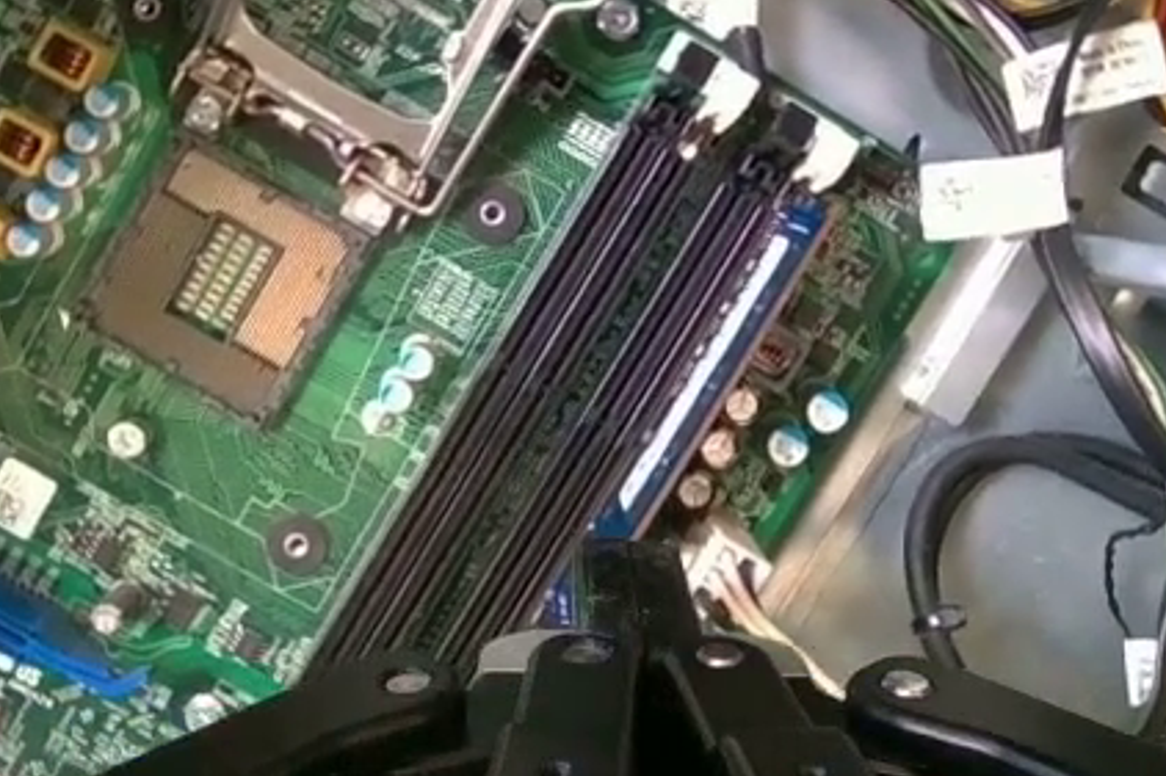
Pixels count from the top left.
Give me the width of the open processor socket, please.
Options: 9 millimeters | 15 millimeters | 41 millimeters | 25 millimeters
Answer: 41 millimeters
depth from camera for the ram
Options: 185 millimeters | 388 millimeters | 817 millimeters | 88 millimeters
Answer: 185 millimeters
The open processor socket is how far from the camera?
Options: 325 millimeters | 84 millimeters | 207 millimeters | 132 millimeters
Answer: 207 millimeters
